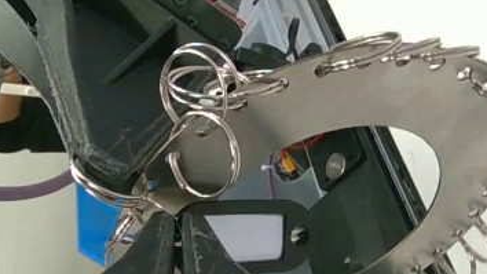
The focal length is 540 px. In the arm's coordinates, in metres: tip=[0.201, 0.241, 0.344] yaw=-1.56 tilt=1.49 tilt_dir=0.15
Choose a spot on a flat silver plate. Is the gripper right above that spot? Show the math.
Flat silver plate: at (385, 91)
Spot straight below the gripper: (179, 219)
Gap right in the picture ≈ 0.037 m
Gap up in the picture ≈ 0.038 m
Picture right, in the arm's axes = (cos(yaw), sin(yaw)) = (cos(-1.56), sin(-1.56)) = (0.011, -1.000)
Picture up, in the arm's axes = (-sin(yaw), cos(yaw)) = (1.000, 0.011)
Move = gap right * picture right + gap up * picture up = 0.037 * (0.011, -1.000) + 0.038 * (1.000, 0.011) = (0.038, -0.037) m
Goal = tip + move = (0.201, 0.241) + (0.038, -0.037) = (0.239, 0.204) m
Distance to move = sqrt(0.038^2 + (-0.037)^2) = 0.053 m
Lined up (within 0.02 m)? 0.053 >= 0.02, so no
